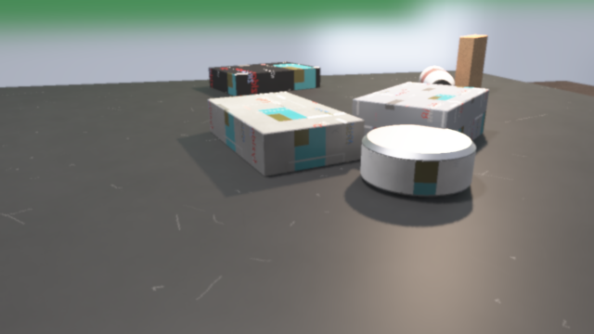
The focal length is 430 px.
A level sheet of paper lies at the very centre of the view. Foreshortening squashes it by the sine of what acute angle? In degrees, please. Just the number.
20

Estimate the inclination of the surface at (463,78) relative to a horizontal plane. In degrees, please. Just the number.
90

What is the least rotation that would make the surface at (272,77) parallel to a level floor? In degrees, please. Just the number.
90

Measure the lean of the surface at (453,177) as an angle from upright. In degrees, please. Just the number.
0

